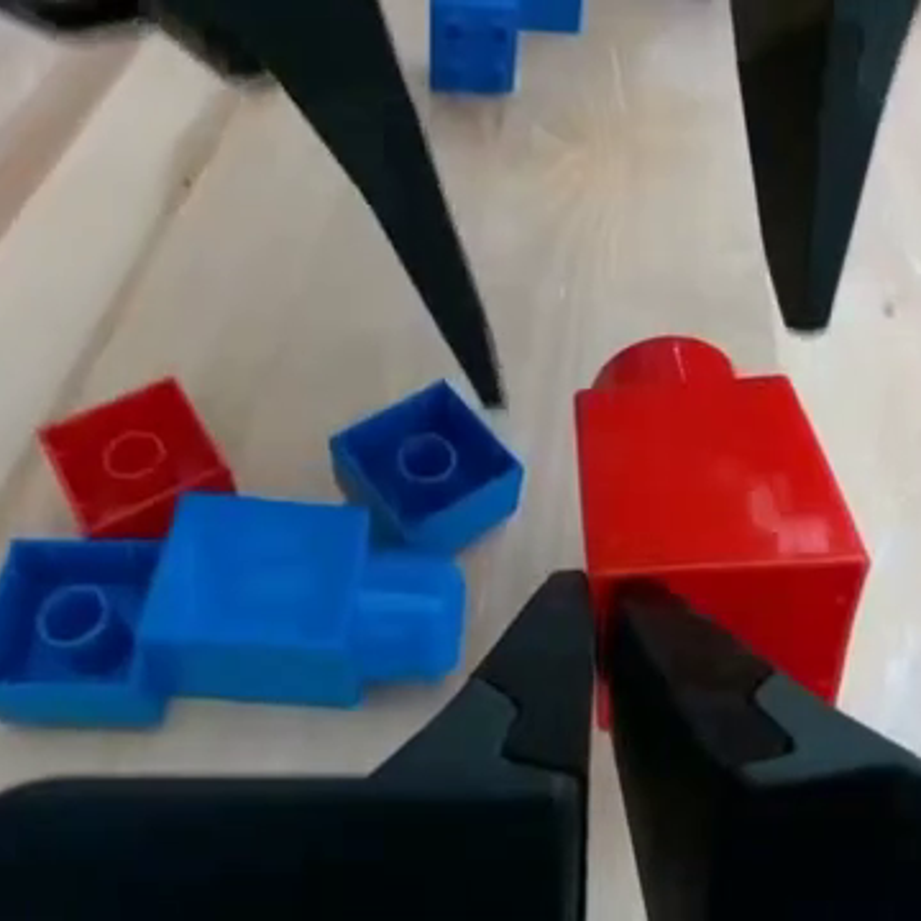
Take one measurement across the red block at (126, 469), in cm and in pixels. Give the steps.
True span ≈ 3.1 cm
Opposite edges: (66, 498), (205, 433)
Apparent span = √((205 − 66)² + (498 − 433)²) = 153 px
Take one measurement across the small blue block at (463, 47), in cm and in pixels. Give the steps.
True span ≈ 3.0 cm
Opposite edges: (431, 47), (515, 47)
Apparent span = 515 − 431 = 84 px
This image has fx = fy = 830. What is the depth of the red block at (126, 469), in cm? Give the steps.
Depth = focal length × true span ÷ apparent span = 830 × 3.1 ÷ 153 = 16.8 cm
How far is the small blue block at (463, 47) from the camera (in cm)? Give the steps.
Depth = focal length × true span ÷ apparent span = 830 × 3.0 ÷ 84 = 29.6 cm
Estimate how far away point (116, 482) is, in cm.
17.7
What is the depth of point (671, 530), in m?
0.101
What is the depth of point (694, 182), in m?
0.289
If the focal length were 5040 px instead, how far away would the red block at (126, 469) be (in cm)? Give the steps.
Depth = focal length × true span ÷ apparent span = 5040 × 3.1 ÷ 153 = 102.1 cm
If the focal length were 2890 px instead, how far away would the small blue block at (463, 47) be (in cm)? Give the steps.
Depth = focal length × true span ÷ apparent span = 2890 × 3.0 ÷ 84 = 103.2 cm
